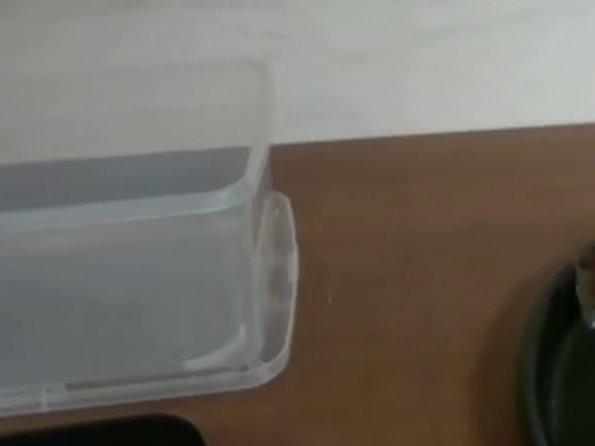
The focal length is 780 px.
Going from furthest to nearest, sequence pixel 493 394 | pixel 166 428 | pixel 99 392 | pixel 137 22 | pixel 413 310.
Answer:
pixel 137 22
pixel 413 310
pixel 99 392
pixel 493 394
pixel 166 428

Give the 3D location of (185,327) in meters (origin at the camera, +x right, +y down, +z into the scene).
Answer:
(-0.057, 0.055, 0.416)

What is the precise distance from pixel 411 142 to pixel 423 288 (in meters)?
0.203

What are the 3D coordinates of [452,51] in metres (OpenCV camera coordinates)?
(0.120, -0.131, 0.591)

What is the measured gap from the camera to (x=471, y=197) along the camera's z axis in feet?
1.715

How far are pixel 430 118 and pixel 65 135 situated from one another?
290 mm

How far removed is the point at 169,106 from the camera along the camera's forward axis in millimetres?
629

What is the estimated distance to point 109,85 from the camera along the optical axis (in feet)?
2.046

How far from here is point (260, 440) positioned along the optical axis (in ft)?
1.151

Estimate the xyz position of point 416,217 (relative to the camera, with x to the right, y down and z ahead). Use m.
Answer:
(0.080, -0.004, 0.512)

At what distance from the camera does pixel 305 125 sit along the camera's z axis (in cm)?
63.0

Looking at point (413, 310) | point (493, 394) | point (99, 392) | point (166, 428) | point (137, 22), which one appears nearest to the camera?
point (166, 428)

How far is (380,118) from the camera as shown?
62.2cm

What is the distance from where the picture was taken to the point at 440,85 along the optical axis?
1.985 feet

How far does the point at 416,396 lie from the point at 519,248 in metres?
0.143

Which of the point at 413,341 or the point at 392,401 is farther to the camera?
the point at 413,341

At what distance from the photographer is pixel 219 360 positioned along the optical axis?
15.54 inches

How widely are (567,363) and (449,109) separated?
0.985ft

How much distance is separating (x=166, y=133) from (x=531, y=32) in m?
0.296

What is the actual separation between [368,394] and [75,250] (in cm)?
15.1

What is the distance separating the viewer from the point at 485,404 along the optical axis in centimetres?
35.0

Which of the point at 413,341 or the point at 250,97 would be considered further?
the point at 250,97

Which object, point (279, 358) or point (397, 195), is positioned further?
point (397, 195)
